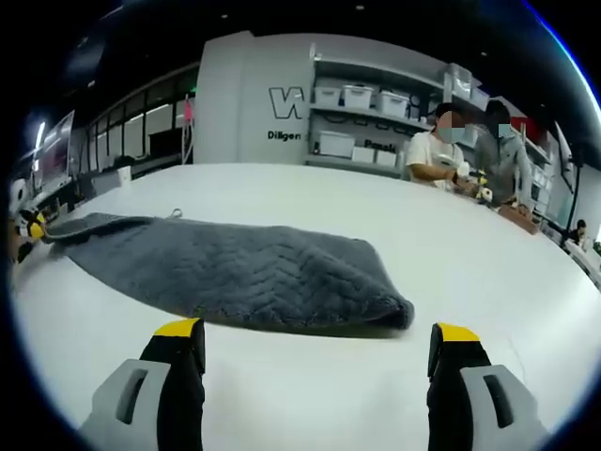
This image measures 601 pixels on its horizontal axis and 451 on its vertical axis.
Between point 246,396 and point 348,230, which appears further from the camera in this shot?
point 348,230

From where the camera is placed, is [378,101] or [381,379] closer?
[381,379]

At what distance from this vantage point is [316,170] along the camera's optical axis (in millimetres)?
869

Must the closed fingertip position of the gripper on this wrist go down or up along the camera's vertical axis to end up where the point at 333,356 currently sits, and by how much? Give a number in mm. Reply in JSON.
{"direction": "down", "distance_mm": 36}

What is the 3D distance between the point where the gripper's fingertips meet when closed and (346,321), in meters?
0.028

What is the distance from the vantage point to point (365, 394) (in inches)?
3.86

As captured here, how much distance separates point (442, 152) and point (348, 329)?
1.322 m

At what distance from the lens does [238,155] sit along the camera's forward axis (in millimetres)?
2438

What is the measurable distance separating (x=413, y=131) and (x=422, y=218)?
246.6 centimetres

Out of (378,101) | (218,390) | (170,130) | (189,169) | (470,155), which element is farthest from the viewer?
(170,130)

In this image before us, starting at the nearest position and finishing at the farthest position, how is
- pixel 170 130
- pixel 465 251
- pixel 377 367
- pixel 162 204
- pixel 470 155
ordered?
pixel 377 367
pixel 465 251
pixel 162 204
pixel 470 155
pixel 170 130

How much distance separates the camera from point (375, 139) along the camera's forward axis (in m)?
2.306

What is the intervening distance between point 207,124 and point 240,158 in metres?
0.727

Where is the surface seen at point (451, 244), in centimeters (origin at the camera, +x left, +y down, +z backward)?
(-26.7, 2.0, -31.2)

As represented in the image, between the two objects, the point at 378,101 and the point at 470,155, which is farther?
the point at 470,155

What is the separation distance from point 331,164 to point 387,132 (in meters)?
0.899

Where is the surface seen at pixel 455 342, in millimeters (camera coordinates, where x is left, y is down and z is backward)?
(-70, 53, -67)

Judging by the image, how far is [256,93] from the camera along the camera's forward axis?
2.091 metres

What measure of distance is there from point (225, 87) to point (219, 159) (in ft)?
3.423

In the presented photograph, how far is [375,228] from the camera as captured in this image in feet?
1.116

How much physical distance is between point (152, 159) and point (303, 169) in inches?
91.67

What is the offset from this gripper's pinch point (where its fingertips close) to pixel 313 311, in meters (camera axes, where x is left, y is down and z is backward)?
(0.010, 0.005, -0.020)

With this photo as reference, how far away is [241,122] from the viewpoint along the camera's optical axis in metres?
2.261

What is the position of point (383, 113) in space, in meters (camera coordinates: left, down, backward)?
(-0.727, -1.221, -1.638)

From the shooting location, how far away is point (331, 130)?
7.566 feet

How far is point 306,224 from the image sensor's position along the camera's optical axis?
334mm

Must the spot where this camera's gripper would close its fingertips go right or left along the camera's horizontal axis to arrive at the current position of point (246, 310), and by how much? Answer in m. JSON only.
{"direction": "left", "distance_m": 0.064}
